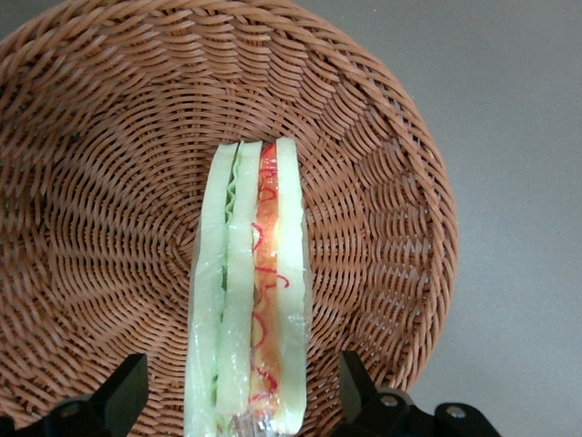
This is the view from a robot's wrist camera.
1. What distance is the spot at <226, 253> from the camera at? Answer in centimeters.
Around 16.0 cm.
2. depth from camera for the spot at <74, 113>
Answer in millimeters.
About 207 mm from the camera.
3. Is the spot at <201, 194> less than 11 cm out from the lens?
No.
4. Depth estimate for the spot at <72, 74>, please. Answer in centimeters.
Roughly 18.6 cm.
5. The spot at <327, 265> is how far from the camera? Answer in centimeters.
The camera is 23.3 cm from the spot at <327, 265>.
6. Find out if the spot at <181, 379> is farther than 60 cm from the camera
No.
